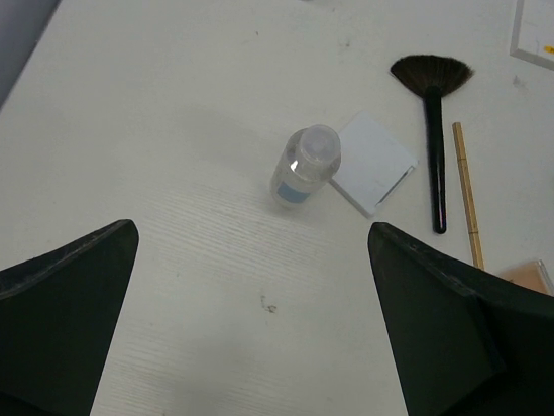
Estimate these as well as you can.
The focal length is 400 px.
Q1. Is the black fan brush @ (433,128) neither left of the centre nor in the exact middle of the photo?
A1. yes

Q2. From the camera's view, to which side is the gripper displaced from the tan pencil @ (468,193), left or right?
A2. left

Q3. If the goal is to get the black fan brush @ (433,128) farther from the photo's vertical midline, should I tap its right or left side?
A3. left

